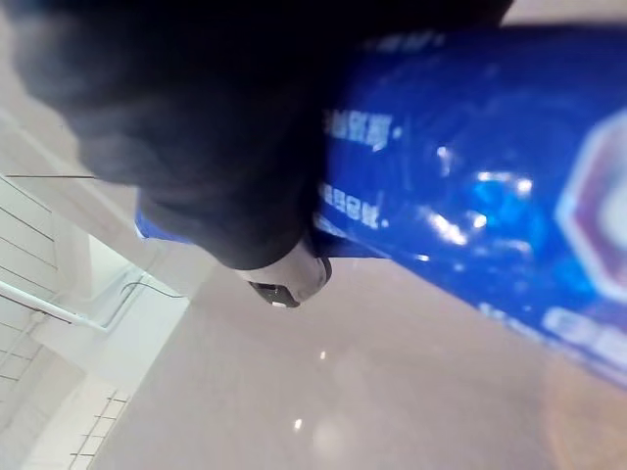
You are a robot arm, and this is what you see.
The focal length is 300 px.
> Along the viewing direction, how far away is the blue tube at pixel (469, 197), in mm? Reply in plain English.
The blue tube at pixel (469, 197) lies at roughly 48 mm from the camera.
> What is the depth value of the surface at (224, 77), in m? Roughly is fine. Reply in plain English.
The surface at (224, 77) appears at a camera distance of 0.05 m.
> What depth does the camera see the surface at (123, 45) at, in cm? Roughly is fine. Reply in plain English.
Looking through the camera, the surface at (123, 45) is about 4 cm away.
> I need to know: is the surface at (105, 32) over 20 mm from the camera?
yes
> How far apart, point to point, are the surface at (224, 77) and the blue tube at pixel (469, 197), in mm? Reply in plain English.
The estimated distance from the blue tube at pixel (469, 197) to the surface at (224, 77) is 44 mm.
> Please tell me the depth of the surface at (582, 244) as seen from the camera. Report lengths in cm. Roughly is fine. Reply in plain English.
The camera sees the surface at (582, 244) at a depth of 4 cm.
